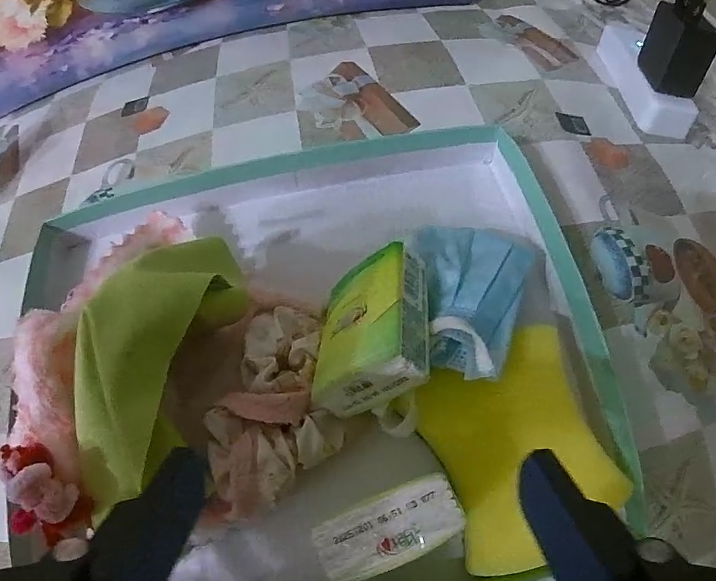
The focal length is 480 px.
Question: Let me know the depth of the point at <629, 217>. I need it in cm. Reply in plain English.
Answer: The point at <629, 217> sits 26.2 cm from the camera.

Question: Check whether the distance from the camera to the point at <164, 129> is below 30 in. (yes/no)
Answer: yes

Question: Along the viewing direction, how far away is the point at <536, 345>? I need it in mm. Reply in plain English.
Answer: The camera sees the point at <536, 345> at a depth of 193 mm.

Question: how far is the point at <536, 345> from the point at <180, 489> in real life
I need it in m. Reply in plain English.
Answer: distance from the point at <180, 489> to the point at <536, 345> is roughly 0.157 m

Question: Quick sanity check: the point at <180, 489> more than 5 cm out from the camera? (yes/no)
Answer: yes

